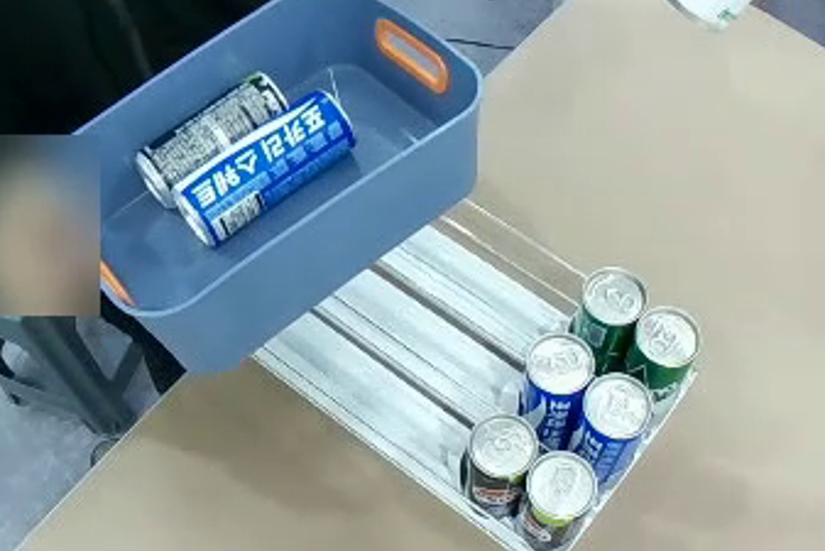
proximity winner the blue plastic bin located at (216,304) vs the grey stool located at (74,385) - the blue plastic bin
length of the blue-and-white can located at (275,162) - 13.5cm
sensor-to-blue-and-white can located at (275,162) distance - 61.1cm
